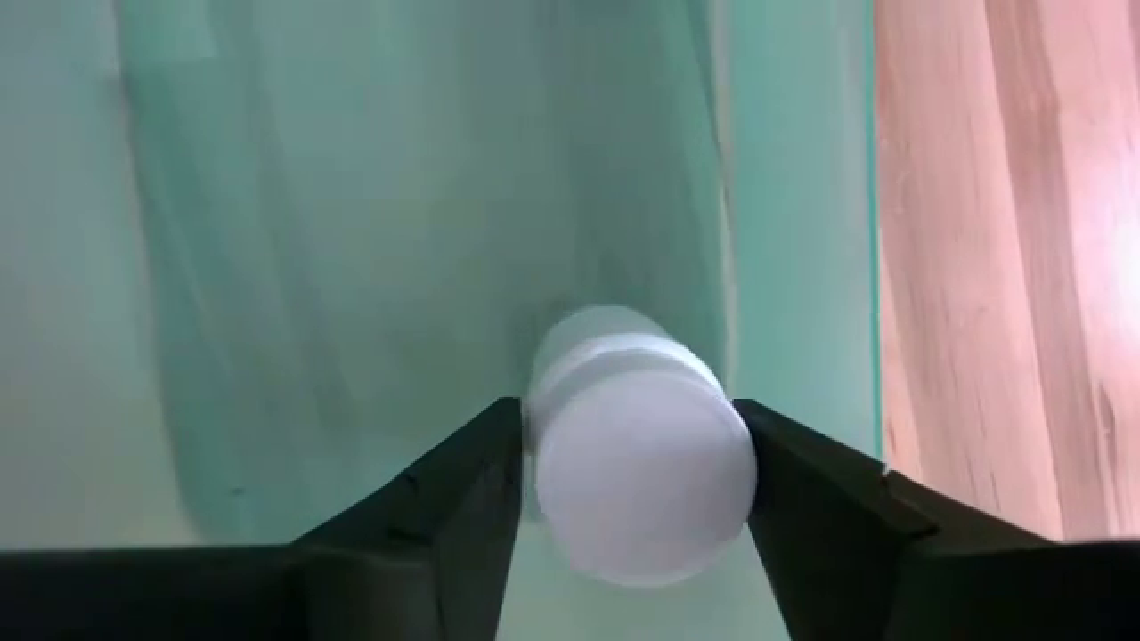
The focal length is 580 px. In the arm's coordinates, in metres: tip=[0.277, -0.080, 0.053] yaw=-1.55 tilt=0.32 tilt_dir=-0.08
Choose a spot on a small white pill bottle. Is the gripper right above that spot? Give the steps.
Small white pill bottle: at (636, 472)
Where the gripper would land: (636, 419)
Offset right in the picture ≈ -0.002 m
Offset up in the picture ≈ -0.004 m
Picture right, in the arm's axes = (cos(yaw), sin(yaw)) = (cos(-1.55), sin(-1.55)) = (0.021, -1.000)
Picture up, in the arm's axes = (-sin(yaw), cos(yaw)) = (1.000, 0.021)
Move = offset right · picture right + offset up · picture up = -0.002 · (0.021, -1.000) + (-0.004) · (1.000, 0.021) = (-0.004, 0.002) m
New position = tip + move = (0.277, -0.080) + (-0.004, 0.002) = (0.273, -0.078) m
Length of the move = √((-0.004)² + 0.002²) = 0.004 m
Lined up (within 0.02 m)? 0.004 < 0.02, so yes
